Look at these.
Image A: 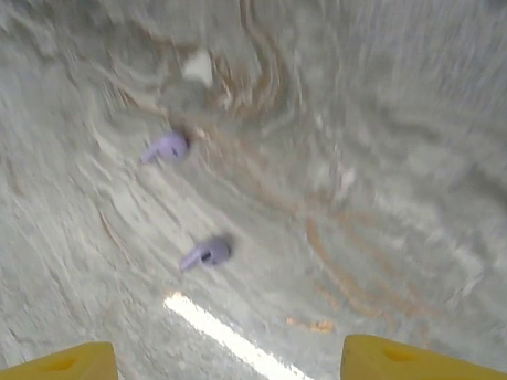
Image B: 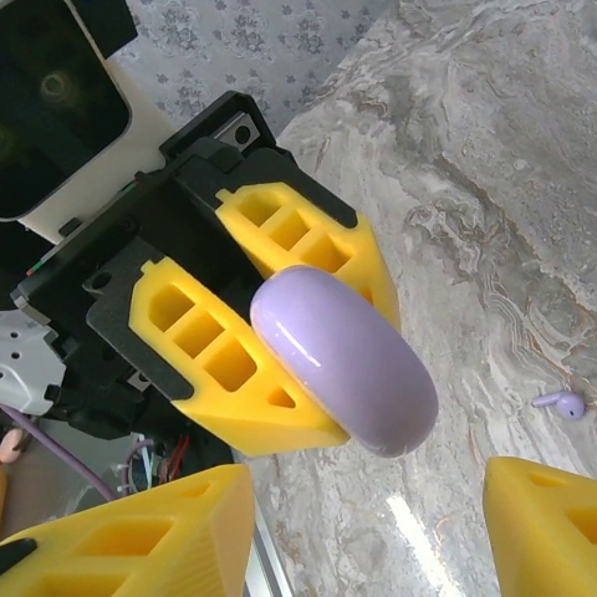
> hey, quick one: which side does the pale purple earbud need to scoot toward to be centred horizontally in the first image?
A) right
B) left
A
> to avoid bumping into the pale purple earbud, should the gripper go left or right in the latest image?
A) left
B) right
A
